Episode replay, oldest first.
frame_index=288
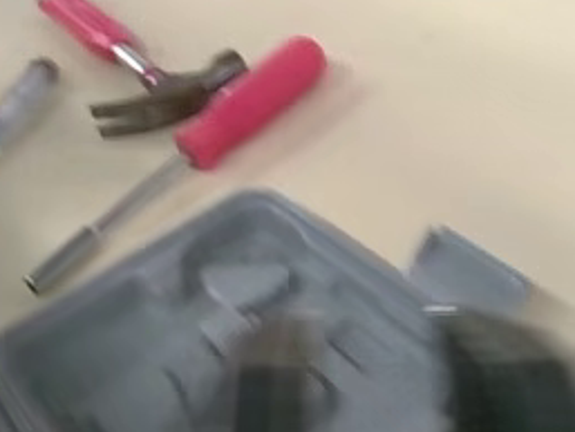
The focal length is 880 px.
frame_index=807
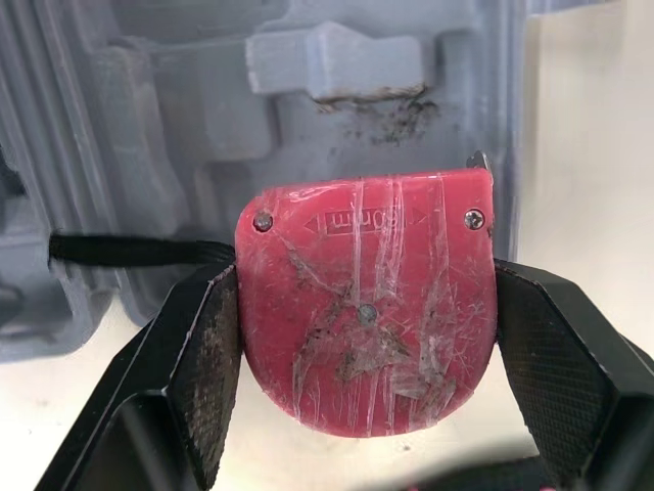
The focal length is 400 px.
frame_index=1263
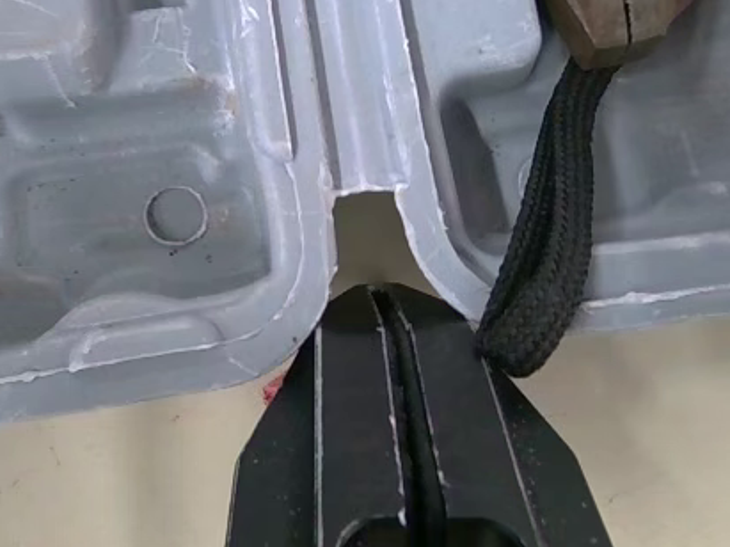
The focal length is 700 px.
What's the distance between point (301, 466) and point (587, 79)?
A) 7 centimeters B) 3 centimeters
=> A
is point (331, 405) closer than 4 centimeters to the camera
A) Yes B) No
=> B
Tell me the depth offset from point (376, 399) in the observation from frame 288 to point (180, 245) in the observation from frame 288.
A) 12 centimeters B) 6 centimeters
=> B
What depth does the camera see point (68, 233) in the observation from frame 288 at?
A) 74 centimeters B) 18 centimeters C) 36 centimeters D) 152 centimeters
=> C
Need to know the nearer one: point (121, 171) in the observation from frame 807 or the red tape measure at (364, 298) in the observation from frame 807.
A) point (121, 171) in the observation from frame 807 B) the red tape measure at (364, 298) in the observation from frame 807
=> B
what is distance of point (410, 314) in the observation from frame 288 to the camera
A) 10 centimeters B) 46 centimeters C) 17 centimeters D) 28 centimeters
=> D
